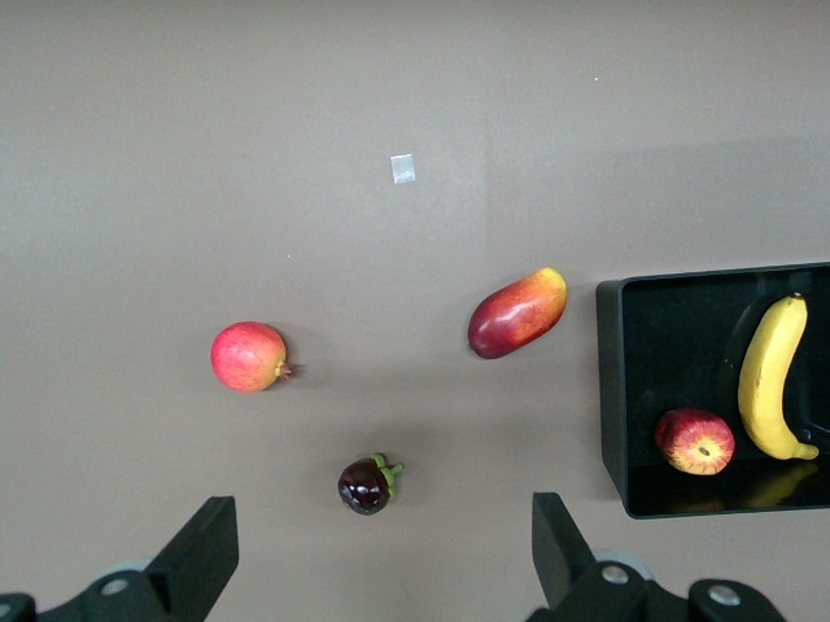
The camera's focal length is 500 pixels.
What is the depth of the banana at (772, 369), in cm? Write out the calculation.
Real size: about 17.0 cm
Opposite edges: (768, 308), (780, 459)
Apparent size = sqrt((780 - 768)^2 + (459 - 308)^2) = 151 px
Depth = focal length * real size / apparent size = 500 * 17.0 / 151 = 56.3 cm
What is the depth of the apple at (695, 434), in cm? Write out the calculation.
Real size: about 6.8 cm
Opposite edges: (695, 408), (695, 473)
Apparent size = 473 - 408 = 65 px
Depth = focal length * real size / apparent size = 500 * 6.8 / 65 = 52.3 cm
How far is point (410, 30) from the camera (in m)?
0.54
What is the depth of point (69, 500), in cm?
62.6
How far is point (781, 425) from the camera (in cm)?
54.7
